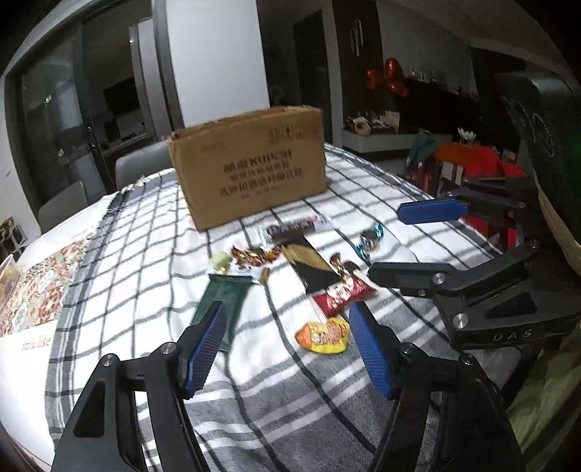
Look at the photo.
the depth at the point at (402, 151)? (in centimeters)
242.5

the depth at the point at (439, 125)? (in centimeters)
243.3

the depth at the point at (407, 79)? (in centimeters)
196.2

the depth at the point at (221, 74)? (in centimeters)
106.7

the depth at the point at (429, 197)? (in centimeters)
34.8

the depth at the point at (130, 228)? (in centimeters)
38.7

